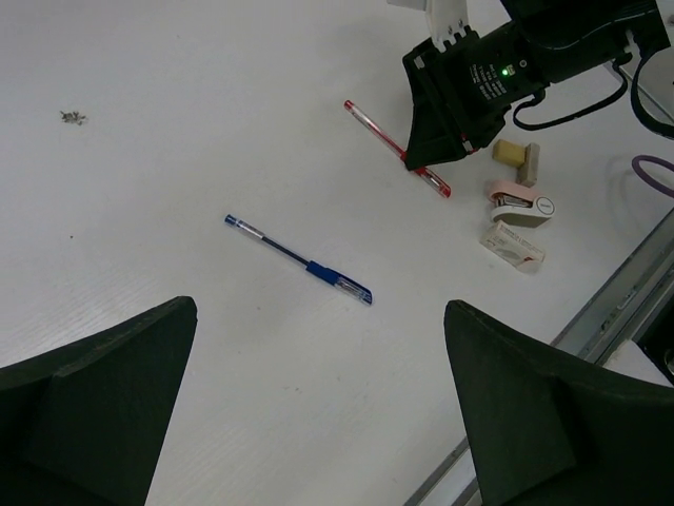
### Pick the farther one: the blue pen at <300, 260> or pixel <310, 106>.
pixel <310, 106>

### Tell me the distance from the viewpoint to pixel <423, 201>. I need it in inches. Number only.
16.5

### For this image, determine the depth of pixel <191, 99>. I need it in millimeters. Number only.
402

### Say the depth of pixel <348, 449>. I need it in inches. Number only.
12.7

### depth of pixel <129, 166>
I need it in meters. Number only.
0.364

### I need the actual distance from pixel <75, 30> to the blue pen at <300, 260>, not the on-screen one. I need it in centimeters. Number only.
32.2

